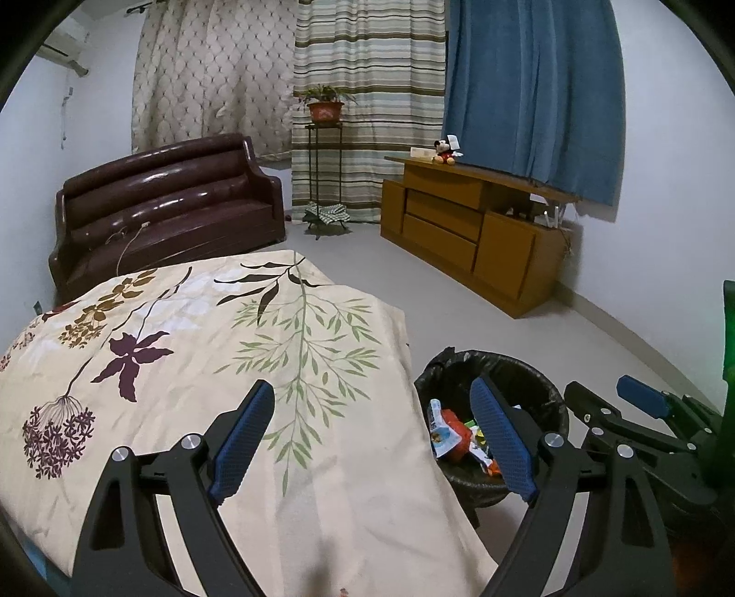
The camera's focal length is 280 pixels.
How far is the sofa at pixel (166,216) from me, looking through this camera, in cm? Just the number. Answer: 168.9
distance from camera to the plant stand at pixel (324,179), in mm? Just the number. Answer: 2271
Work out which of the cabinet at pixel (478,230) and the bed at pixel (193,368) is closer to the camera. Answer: bed
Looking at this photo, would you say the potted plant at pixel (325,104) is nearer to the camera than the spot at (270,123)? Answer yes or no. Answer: yes
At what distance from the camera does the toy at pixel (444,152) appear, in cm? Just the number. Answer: 161.9
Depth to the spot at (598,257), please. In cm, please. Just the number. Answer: 126.6
